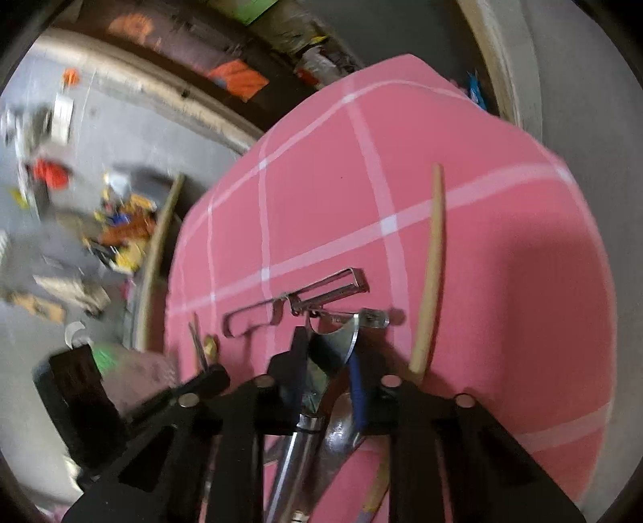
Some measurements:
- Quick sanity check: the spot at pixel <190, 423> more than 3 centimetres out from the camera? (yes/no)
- Yes.
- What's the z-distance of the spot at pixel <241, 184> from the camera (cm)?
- ~22.4 centimetres.
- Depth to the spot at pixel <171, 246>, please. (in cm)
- ~71.5 centimetres.
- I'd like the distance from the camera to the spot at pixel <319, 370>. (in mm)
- ~102 millimetres.
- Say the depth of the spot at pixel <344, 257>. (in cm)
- ~13.3 centimetres.
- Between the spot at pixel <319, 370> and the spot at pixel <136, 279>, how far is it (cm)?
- ~98.1 centimetres.
